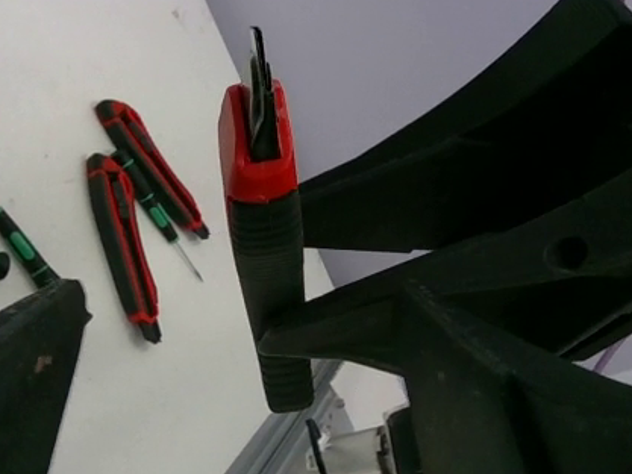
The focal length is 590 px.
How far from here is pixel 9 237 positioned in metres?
0.370

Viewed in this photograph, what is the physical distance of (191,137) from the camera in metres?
0.635

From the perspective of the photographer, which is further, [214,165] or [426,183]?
[214,165]

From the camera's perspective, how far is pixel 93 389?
398 millimetres

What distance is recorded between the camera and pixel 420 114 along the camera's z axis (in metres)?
0.789

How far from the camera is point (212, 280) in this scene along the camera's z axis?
574mm

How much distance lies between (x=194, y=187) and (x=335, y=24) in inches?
13.27

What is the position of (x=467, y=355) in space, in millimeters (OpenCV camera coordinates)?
(25, 20, 102)

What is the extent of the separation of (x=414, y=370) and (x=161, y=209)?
424mm

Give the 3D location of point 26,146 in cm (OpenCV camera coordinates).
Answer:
(-21.4, -6.7, 41.8)

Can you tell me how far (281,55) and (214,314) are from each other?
1.398ft

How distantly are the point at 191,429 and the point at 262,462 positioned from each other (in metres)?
0.098

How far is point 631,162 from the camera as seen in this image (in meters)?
0.157

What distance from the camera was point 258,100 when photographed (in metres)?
0.114

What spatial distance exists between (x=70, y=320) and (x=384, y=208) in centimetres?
9.6

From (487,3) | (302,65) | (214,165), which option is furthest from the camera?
(302,65)

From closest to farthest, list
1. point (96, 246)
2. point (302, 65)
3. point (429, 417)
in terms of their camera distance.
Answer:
point (429, 417), point (96, 246), point (302, 65)

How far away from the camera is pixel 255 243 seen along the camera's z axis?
12.9cm

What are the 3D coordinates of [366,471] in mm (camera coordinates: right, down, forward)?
(47, 223, 571)

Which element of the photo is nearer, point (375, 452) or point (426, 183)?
point (426, 183)

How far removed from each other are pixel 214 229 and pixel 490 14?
434mm

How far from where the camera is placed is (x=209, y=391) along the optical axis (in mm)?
512

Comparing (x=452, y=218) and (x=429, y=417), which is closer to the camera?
(x=429, y=417)
